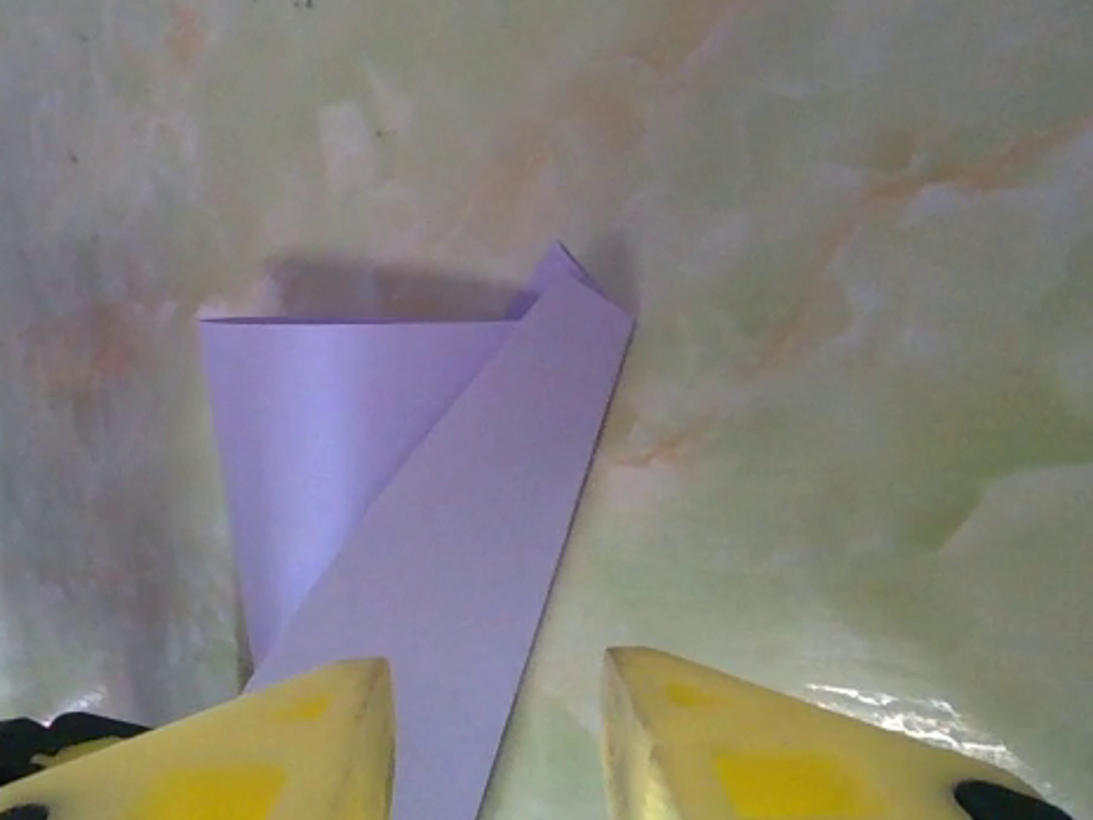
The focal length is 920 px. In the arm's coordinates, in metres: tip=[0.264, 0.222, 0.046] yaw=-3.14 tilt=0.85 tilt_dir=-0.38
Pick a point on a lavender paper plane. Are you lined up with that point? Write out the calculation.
Lavender paper plane: pixel (407, 464)
Where the gripper would land if lowered vertically: (687, 594)
Gap right in the picture ≈ -0.048 m
Gap up in the picture ≈ 0.009 m
Picture right, in the arm's axes = (cos(yaw), sin(yaw)) = (cos(-3.14), sin(-3.14)) = (-1.000, -0.002)
Picture up, in the arm's axes = (-sin(yaw), cos(yaw)) = (0.002, -1.000)
Move = gap right * picture right + gap up * picture up = -0.048 * (-1.000, -0.002) + 0.009 * (0.002, -1.000) = (0.048, -0.009) m
New position = tip + move = (0.264, 0.222) + (0.048, -0.009) = (0.312, 0.213) m
Distance to move = sqrt(0.048^2 + (-0.009)^2) = 0.049 m
Lined up (within 0.02 m)? 0.049 >= 0.02, so no
